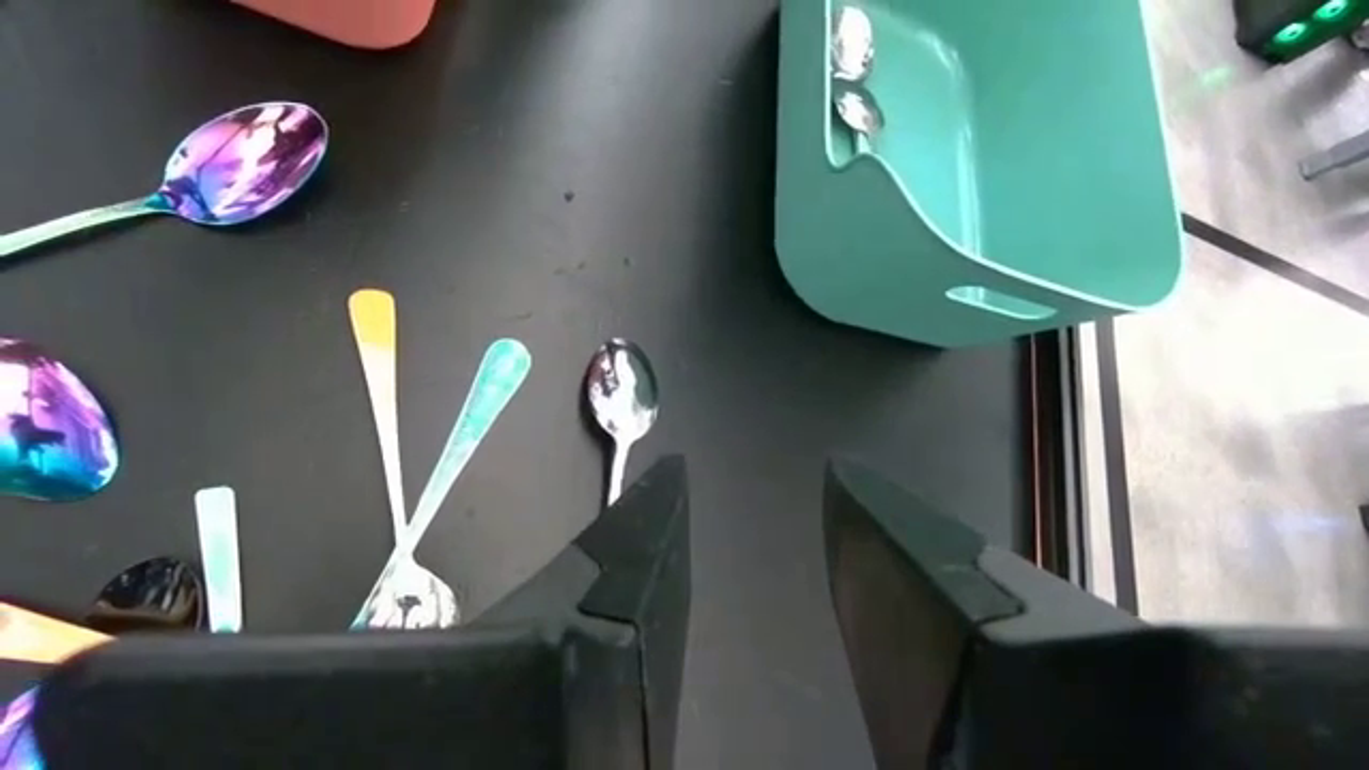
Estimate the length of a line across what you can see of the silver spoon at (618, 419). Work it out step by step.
True size ≈ 3.2 cm
Edges: (594, 424), (657, 412)
Apparent size = √((657 − 594)² + (424 − 412)²) = 64 px
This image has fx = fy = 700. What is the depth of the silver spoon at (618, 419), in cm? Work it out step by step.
Depth = focal length × true size / apparent size = 700 × 3.2 / 64 = 35.0 cm
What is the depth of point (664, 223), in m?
0.371
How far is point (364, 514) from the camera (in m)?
0.277
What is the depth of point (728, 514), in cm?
34.1
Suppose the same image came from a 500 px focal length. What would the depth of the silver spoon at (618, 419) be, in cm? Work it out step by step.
Depth = focal length × true size / apparent size = 500 × 3.2 / 64 = 25.0 cm
